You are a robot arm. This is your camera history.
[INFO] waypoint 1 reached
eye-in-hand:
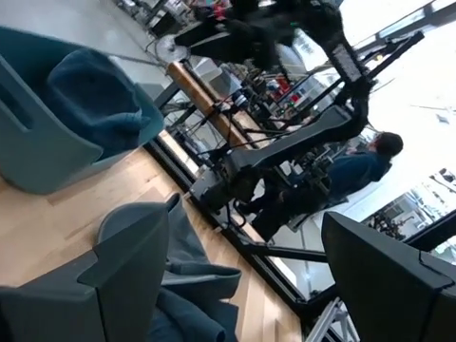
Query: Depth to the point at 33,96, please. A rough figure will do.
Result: Roughly 0.31 meters.
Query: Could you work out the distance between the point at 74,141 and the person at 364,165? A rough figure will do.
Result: Around 1.84 meters.
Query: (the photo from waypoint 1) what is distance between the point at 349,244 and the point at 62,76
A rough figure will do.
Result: I'd say 0.44 meters.
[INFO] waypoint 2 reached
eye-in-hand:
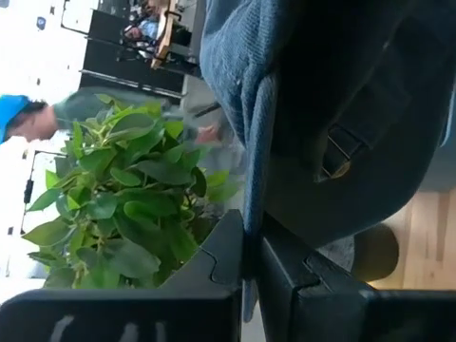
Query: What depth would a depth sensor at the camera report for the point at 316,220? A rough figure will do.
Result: Roughly 0.18 meters.
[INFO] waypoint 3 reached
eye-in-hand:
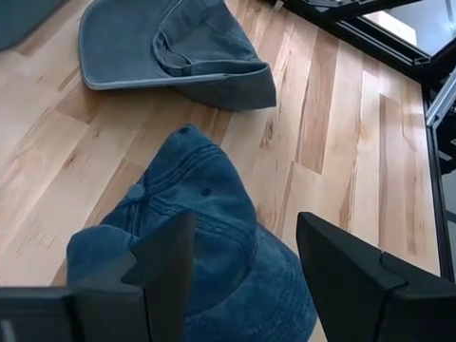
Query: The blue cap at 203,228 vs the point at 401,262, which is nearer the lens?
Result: Pretty sure it's the point at 401,262.
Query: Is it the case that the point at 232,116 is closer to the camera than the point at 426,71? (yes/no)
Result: Yes
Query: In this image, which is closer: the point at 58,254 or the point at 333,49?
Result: Going with the point at 58,254.
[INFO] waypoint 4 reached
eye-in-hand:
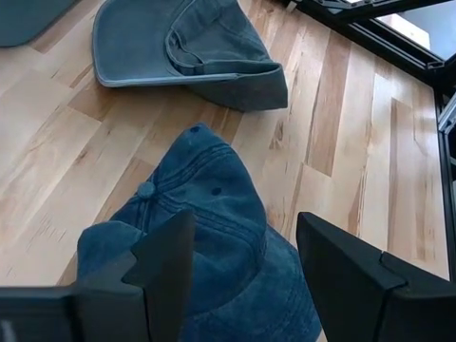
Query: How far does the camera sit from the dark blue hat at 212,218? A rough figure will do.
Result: It's 0.24 meters away.
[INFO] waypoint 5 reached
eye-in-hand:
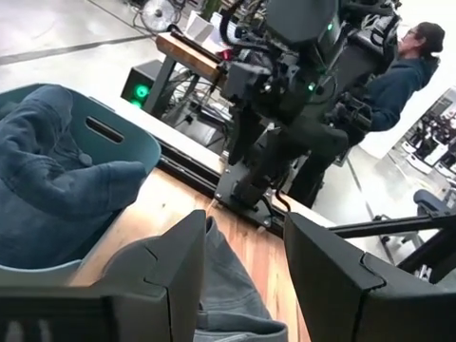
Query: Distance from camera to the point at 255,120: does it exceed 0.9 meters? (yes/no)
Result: No
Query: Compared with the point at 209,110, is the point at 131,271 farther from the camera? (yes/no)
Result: No
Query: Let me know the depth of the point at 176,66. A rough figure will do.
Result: Depth: 1.73 meters.
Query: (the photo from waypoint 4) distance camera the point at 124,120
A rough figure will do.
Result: 0.32 meters from the camera.
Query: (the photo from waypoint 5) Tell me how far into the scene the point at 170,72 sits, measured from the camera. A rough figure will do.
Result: It's 1.74 meters away.
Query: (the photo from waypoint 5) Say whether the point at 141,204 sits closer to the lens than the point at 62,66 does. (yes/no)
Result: Yes
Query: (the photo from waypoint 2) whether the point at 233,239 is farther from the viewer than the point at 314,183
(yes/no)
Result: No
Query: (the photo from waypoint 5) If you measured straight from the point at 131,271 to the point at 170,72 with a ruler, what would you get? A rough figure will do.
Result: Approximately 1.80 meters.
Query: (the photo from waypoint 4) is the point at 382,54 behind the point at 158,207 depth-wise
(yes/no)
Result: Yes
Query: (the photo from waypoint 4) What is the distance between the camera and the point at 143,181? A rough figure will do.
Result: Estimated at 0.30 meters.
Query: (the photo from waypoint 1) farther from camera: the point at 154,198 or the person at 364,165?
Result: The person at 364,165 sits farther back.
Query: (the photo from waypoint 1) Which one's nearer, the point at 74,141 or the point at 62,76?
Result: The point at 74,141 sits closer.
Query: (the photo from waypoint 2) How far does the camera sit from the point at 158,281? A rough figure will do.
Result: Somewhere near 0.25 meters.
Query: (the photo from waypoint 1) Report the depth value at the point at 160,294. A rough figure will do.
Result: About 0.36 meters.
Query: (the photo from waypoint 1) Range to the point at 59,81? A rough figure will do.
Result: The camera is 0.41 meters from the point at 59,81.
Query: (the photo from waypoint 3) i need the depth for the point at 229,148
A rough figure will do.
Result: Its depth is about 0.36 meters.
